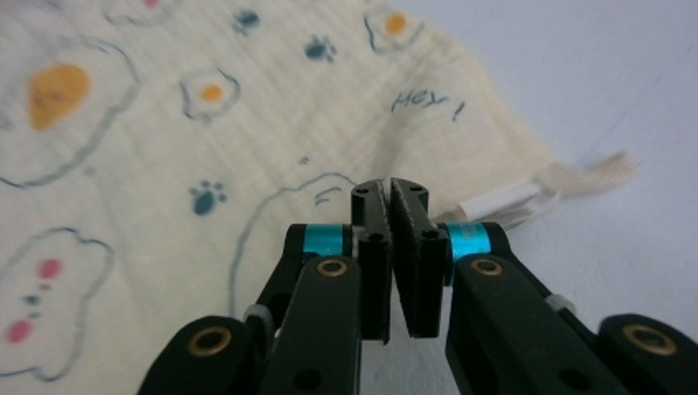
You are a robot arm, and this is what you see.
> Depth reading at the cloth seen at column 165, row 165? Use centimetres.
15.6
> how far is it the spot at pixel column 183, row 167 to the cloth seen at column 165, row 165
Use centimetres.
0.9
> Determine the distance from the spot at pixel column 446, row 74 to the spot at pixel column 488, row 152. Use centimetres.
4.7
> Is the spot at pixel column 446, row 74 more in the foreground than the spot at pixel column 148, row 316? (yes/no)
No
